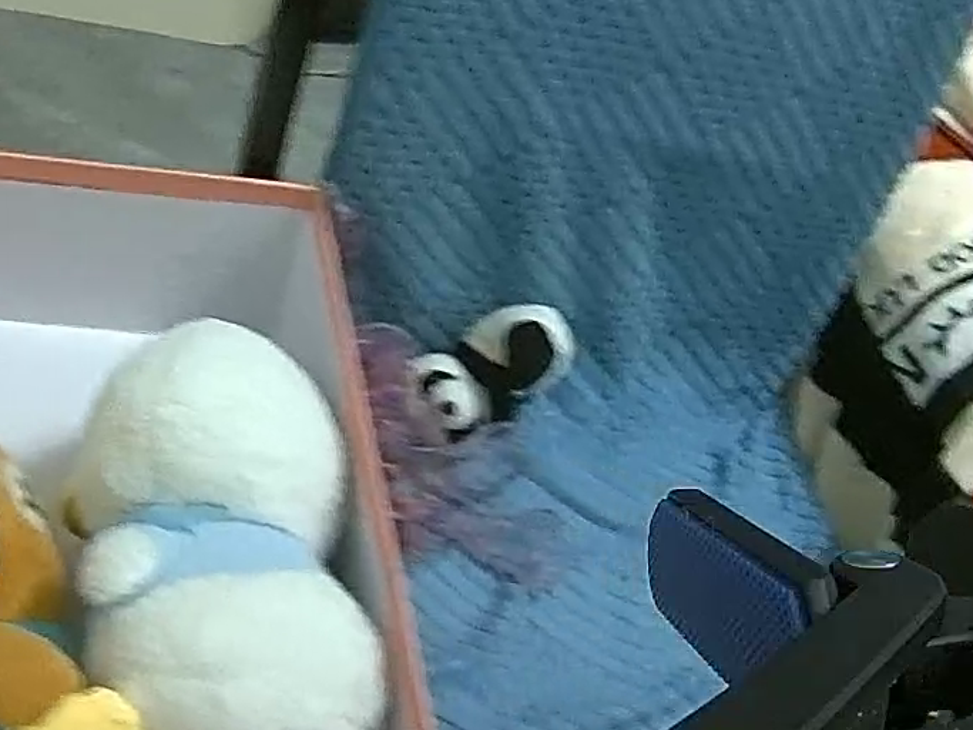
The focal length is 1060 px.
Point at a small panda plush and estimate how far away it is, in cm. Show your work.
Location: (485, 377)
Endpoints: (472, 325), (522, 405)
Apparent size = √((522 - 472)² + (405 - 325)²) = 94 px
True size ≈ 5.5 cm
Depth = focal length · true size / apparent size = 1060 · 5.5 / 94 = 62.0 cm
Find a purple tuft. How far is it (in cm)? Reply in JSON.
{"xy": [449, 484], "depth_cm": 58.5}
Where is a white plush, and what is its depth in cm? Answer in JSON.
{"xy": [221, 526], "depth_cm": 38.9}
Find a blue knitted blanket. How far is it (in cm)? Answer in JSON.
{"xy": [691, 27], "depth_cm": 54.8}
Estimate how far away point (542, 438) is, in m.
0.635
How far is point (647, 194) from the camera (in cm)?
60.2
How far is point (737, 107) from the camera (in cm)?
57.2
